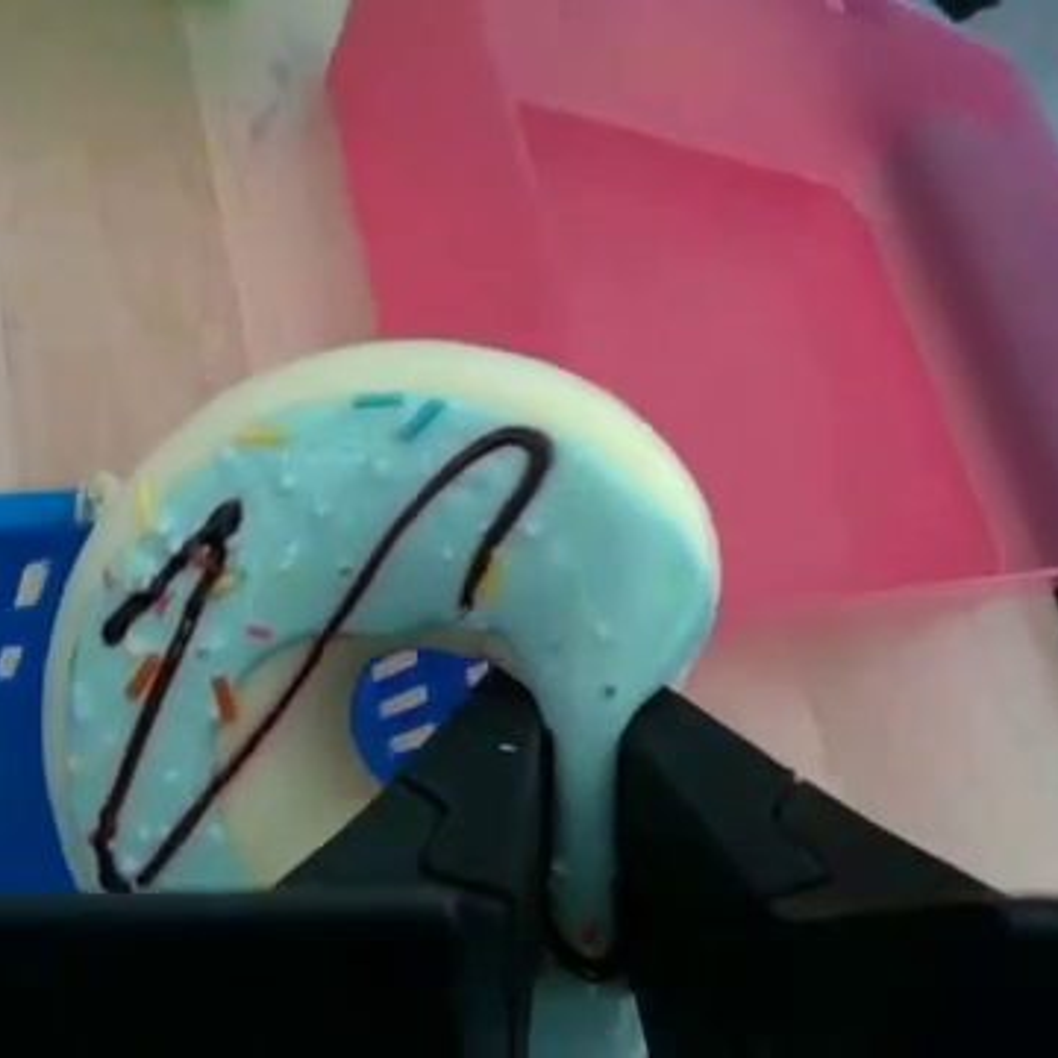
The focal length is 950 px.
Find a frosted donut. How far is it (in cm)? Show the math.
Position in the image: (415, 495)
Edges: (68, 590), (683, 669)
Size in pixels = √((683 − 68)² + (669 − 590)²) = 620 px
True size ≈ 6.4 cm
Distance from the camera = focal length × true size / size in pixels = 950 × 6.4 / 620 = 9.8 cm
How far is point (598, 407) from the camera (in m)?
0.094
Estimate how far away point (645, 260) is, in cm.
29.3
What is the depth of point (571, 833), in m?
0.092
